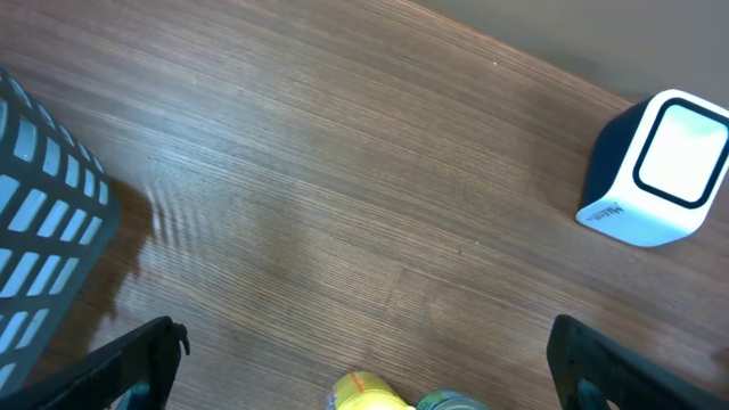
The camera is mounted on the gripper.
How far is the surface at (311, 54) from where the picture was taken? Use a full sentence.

Looking through the camera, the surface at (311, 54) is about 38.0 centimetres away.

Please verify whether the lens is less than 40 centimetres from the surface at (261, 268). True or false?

True.

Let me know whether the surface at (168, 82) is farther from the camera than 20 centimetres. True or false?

True.

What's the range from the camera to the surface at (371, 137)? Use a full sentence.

The depth of the surface at (371, 137) is 36.6 centimetres.

